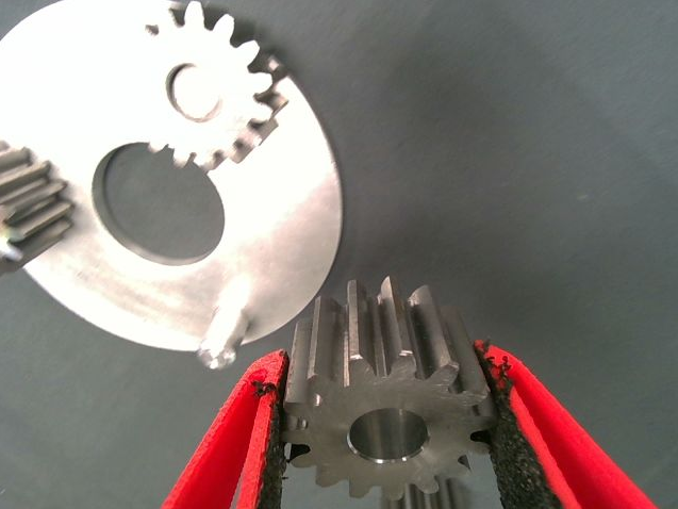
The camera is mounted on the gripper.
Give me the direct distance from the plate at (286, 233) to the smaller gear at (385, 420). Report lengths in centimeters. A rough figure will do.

9

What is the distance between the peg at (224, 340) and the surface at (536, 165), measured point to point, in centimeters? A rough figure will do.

14

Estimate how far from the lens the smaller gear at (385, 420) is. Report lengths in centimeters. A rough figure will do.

9

